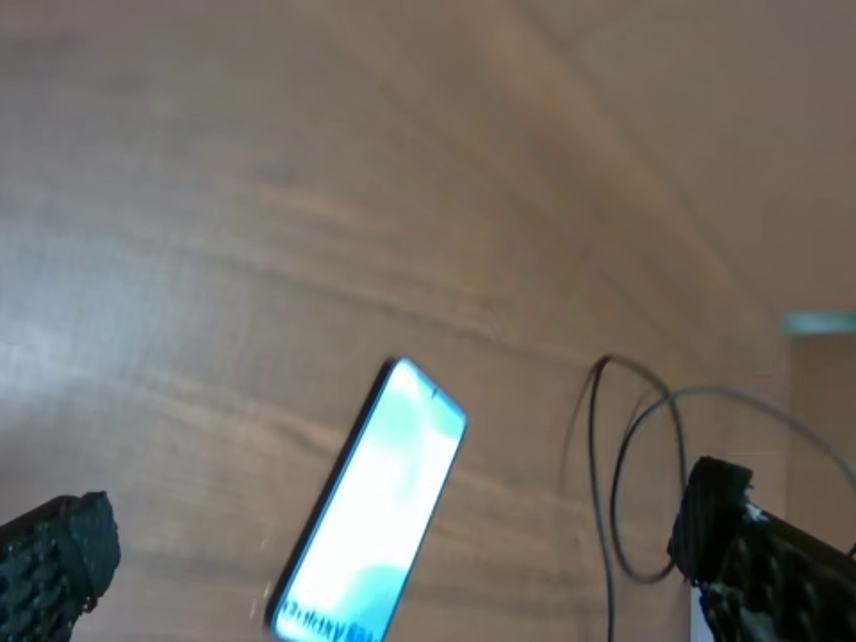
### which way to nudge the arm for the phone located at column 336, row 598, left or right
From what I can see, left.

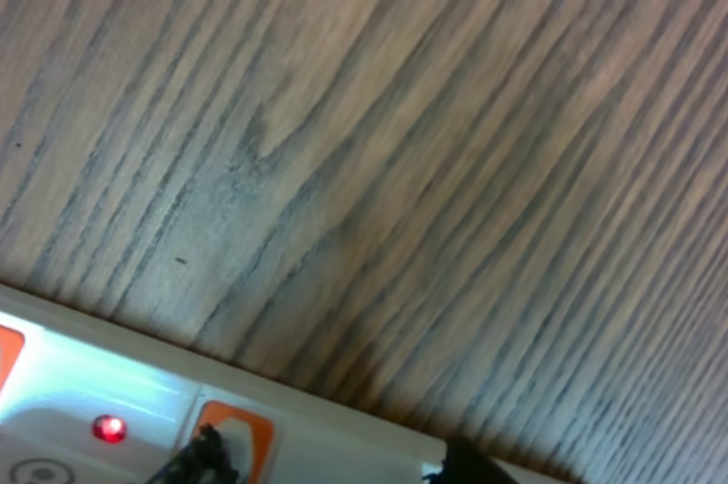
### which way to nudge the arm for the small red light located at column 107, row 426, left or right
From what I can see, left.

